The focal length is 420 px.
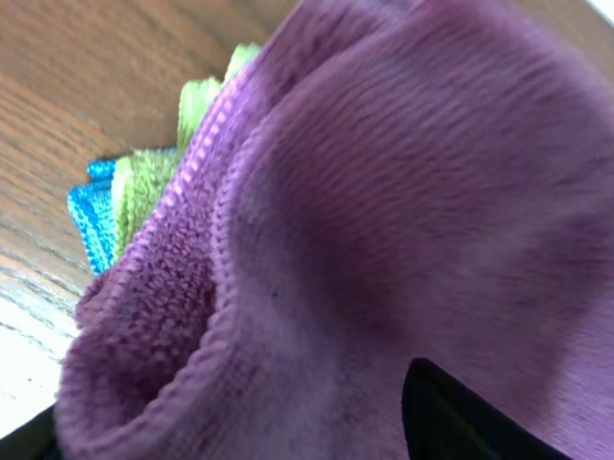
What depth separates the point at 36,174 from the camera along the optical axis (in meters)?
0.159

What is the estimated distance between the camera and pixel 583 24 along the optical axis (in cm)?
24.4

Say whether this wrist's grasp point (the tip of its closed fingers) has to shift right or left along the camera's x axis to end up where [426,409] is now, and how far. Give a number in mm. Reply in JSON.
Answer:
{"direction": "right", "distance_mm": 33}

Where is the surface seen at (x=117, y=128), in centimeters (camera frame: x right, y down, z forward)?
(-8.0, -4.3, 16.8)

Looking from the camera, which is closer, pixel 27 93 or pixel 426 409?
pixel 426 409

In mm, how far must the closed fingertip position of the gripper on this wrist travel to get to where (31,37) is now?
164

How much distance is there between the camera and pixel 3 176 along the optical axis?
156mm

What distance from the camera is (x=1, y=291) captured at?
156mm

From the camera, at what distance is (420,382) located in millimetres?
87

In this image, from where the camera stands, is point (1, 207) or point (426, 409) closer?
point (426, 409)

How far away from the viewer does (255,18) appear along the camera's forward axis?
18.5 cm

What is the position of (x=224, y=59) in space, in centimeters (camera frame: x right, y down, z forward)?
(-3.7, -7.6, 18.1)

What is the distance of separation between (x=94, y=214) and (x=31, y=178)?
0.149 ft

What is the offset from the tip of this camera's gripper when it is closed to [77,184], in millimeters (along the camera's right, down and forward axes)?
(-86, -53, 69)

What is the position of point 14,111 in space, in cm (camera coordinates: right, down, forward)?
(-11.7, -4.7, 15.6)

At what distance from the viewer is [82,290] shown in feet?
0.541

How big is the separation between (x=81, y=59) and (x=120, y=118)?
2.8 centimetres

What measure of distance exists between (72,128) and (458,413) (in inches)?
6.65

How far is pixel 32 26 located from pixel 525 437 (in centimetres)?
20.5

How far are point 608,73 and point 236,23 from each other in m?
0.213

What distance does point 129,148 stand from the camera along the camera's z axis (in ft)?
0.557

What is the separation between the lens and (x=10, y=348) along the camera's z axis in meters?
0.158

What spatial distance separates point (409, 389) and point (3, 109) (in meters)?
0.177
